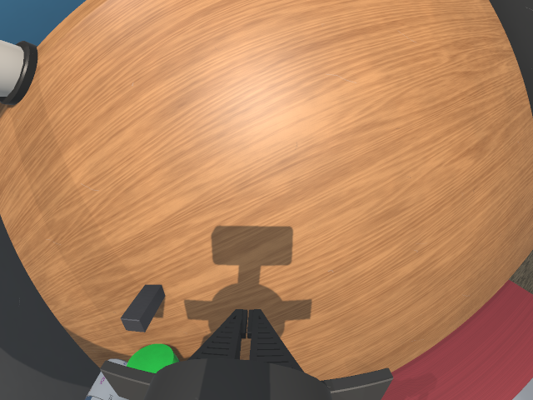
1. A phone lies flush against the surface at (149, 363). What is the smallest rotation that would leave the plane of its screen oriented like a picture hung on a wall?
0°.
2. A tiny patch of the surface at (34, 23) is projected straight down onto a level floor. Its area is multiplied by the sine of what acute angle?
0°.
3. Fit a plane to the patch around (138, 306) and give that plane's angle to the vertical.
0°.
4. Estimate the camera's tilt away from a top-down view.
12°.
